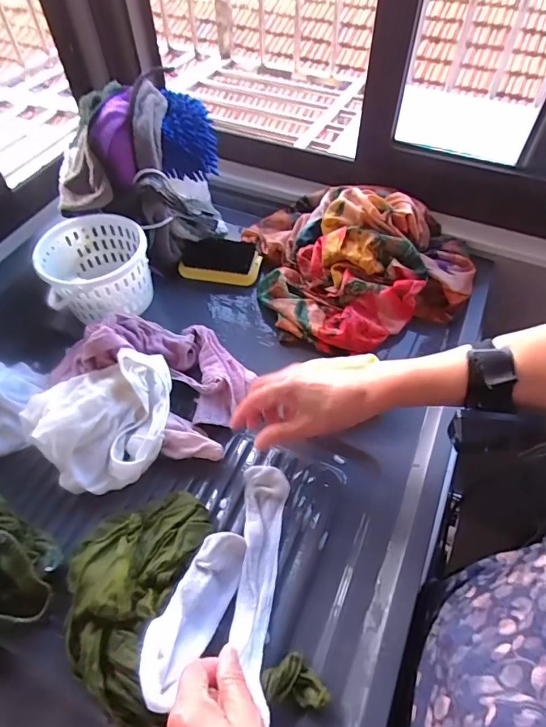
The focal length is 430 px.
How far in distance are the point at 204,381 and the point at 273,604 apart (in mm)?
242

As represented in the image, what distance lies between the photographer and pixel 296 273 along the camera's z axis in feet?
2.043

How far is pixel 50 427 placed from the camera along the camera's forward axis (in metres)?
0.446

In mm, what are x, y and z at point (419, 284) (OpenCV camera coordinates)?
(186, -101, 553)

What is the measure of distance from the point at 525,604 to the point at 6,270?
719 millimetres

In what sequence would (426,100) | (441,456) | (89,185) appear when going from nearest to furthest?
1. (441,456)
2. (89,185)
3. (426,100)

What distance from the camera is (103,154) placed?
56.8cm

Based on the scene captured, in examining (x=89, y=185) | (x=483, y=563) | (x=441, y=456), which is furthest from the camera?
(x=89, y=185)

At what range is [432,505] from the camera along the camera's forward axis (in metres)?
0.460

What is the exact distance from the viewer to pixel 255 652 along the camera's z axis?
36.6cm

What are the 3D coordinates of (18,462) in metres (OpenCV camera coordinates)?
(-0.315, 0.123, 0.537)

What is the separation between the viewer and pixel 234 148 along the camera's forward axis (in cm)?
73.5

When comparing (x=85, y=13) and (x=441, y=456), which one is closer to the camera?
(x=441, y=456)

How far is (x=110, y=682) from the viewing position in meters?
0.343

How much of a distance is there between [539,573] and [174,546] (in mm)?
300

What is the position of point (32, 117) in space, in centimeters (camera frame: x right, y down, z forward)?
(-65.7, -67.4, 118.5)

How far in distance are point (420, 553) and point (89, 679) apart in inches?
12.57

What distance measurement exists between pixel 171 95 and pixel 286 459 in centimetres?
53.4

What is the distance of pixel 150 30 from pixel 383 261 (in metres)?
0.591

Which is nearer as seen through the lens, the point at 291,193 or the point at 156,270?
the point at 156,270

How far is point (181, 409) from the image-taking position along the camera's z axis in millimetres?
536

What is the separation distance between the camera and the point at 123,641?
35.3 centimetres

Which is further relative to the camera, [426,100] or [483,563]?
[426,100]
